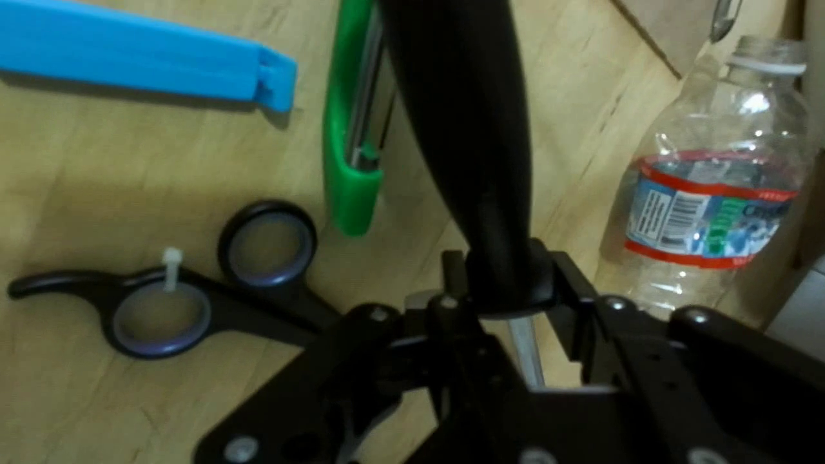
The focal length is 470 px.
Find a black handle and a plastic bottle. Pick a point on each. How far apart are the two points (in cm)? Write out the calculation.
Black handle: pixel (451, 36), depth ≈ 8.9 cm
Plastic bottle: pixel (723, 160), depth ≈ 20.0 cm
Offset in the image plane ≈ 12.4 cm
Depth offset = 20.0 - 8.9 = 11.1 cm
Straight-line distance = √(offset in the image plane² + depth offset²) = √(12.4² + 11.1²) = 16.6 cm
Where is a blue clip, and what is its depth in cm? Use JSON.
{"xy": [69, 40], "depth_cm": 9.2}
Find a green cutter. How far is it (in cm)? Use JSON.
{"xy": [353, 176], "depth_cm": 12.5}
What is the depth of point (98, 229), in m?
0.117
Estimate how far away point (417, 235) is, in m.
0.175
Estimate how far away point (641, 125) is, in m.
0.217
